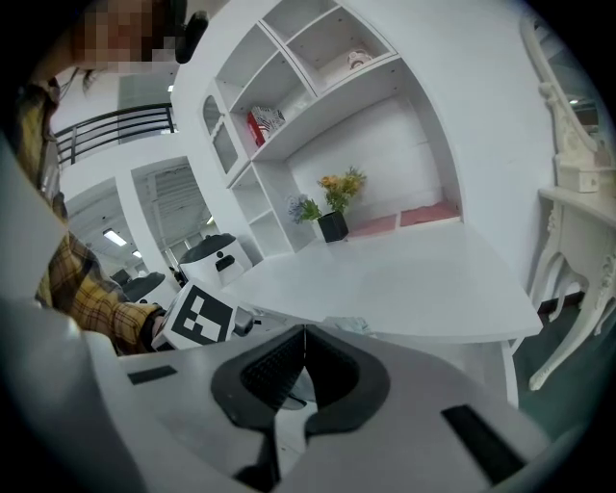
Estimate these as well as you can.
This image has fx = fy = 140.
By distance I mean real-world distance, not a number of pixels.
point <395, 161>–point <310, 158> distance ... 16.2 in
spatial distance point <174, 234> to point <360, 303> ... 235.4 in
nearest to cam (point <395, 161>|point <315, 155>) ... point <395, 161>
